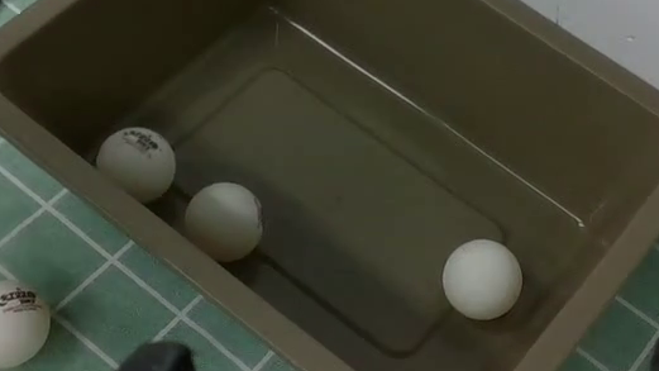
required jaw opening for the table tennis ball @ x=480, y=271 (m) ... 0.039
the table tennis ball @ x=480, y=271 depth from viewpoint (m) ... 0.565
